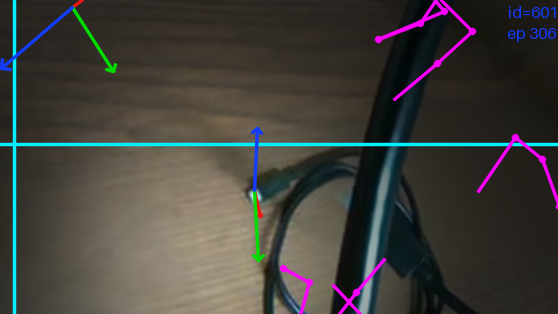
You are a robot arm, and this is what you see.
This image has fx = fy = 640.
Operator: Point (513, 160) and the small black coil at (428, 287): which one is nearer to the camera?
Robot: the small black coil at (428, 287)
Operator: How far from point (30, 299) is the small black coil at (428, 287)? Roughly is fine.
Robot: 23 cm
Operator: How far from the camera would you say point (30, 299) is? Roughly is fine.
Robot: 28 cm
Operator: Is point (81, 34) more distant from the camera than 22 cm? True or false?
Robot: true
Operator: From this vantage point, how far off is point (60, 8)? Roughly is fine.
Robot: 34 cm
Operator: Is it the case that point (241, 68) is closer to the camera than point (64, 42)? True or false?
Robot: false
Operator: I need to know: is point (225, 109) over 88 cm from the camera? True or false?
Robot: false
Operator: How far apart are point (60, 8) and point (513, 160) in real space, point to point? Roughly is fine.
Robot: 34 cm
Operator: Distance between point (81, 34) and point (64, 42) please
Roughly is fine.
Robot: 1 cm
